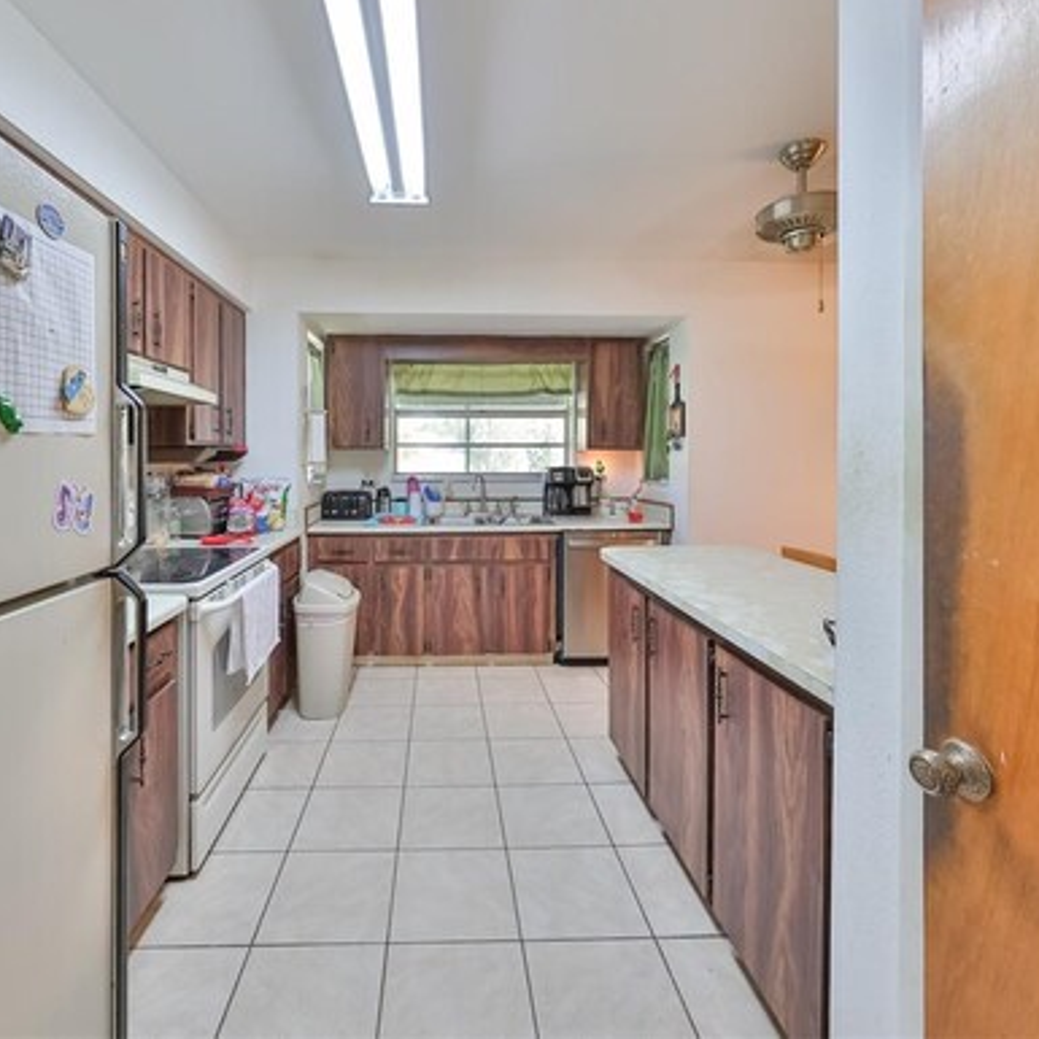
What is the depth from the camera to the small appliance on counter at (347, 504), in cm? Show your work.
Edge pixels: (319, 503), (375, 503)
Physical size parallel to the image plane: about 38.2 cm
Size in the image = 375 - 319 = 56 px
Focal length: about 590 px
Distance from the camera = focal length * physical size / size in the image = 590 * 38.2 / 56 = 402.5 cm
